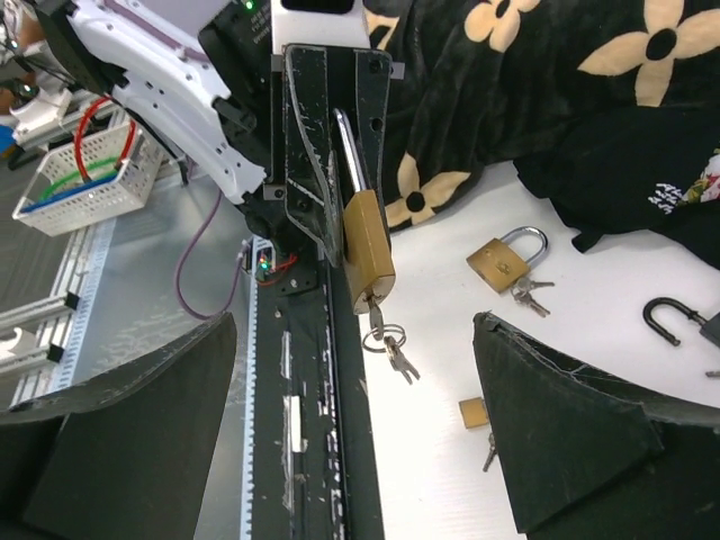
How distant is point (207,470) from point (599,69), in centimeters?
61.2cm.
I wonder if point (599,69) is further away from the camera than point (83,155).
No.
Depth-wise, which is further back, point (437,341) or point (590,489)?
Point (437,341).
Which is the more faraway one, point (207,470) or point (303,102)?
Point (303,102).
Compute the depth of point (89,341) in camera coordinates. Report lengths in centimeters.
76.1cm.
how far between point (303,102) and point (83,155)
Report lengths in centimeters.
101.6cm.
